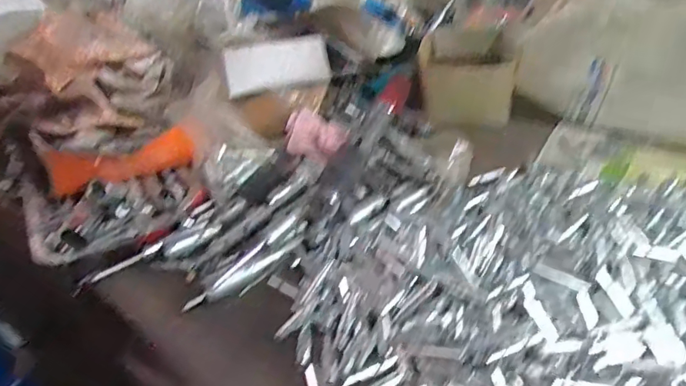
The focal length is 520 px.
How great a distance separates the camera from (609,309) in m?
0.450

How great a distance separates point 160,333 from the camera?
0.509 m

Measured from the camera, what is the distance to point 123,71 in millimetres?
635

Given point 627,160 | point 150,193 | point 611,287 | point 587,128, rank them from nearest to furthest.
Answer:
point 611,287 < point 150,193 < point 627,160 < point 587,128

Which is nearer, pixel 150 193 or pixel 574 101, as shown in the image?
pixel 150 193

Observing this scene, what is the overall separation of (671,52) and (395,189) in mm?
390

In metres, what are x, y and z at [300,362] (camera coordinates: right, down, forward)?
(-0.039, 0.153, 0.467)

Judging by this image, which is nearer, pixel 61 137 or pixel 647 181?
pixel 61 137

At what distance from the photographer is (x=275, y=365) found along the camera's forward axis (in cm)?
47.7

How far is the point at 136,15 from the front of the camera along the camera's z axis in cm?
70.1

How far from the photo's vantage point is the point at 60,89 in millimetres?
560

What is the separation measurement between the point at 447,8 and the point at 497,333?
0.680 meters

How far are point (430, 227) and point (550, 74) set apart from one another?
0.335 meters

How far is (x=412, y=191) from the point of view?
2.143 ft

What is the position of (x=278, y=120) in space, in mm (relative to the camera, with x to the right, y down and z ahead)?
(-92, -102, 727)

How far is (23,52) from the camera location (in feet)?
1.744

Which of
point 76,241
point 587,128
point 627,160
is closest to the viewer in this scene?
point 76,241

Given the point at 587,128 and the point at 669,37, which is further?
the point at 587,128

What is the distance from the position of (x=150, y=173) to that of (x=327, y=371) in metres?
0.324

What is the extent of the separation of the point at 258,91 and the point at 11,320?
3.109 ft

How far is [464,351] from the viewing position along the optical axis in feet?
1.433

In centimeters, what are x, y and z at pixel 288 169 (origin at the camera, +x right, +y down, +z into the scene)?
(-7.1, -3.0, 66.5)

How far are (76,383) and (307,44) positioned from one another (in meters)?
0.777
